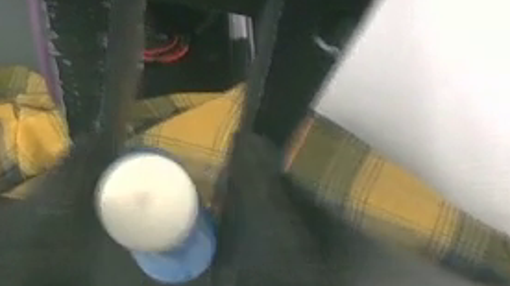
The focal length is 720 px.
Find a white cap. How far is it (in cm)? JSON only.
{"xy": [146, 198], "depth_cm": 10.7}
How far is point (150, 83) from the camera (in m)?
0.530
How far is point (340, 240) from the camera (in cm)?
9.1
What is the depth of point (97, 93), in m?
0.154
